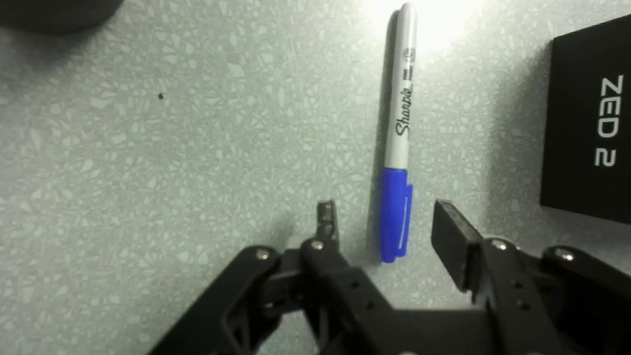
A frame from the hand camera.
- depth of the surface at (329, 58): 7.2 inches
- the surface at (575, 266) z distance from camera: 4.3 inches
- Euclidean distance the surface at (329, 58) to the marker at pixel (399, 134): 2.1 inches
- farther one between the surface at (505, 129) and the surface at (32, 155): the surface at (505, 129)
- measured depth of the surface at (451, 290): 8.3 inches
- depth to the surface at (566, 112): 7.8 inches
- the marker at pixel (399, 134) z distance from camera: 7.4 inches
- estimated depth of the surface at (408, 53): 7.4 inches
